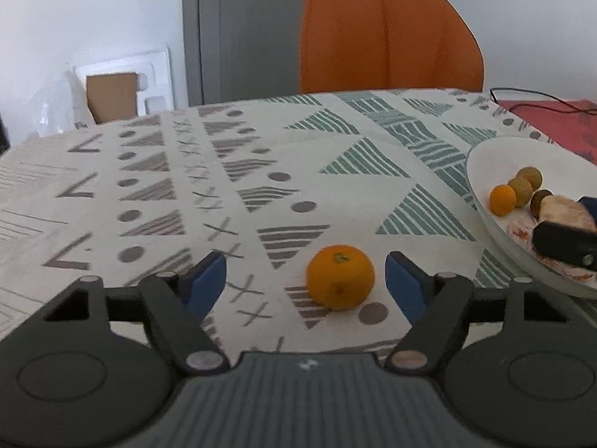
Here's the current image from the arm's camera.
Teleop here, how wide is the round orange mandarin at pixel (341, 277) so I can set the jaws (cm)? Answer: 3.9 cm
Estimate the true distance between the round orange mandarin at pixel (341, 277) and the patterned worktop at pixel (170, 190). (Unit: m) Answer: 0.162 m
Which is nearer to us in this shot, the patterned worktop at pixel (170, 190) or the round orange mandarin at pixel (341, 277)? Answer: The round orange mandarin
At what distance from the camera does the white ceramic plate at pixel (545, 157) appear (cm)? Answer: 29.8 cm
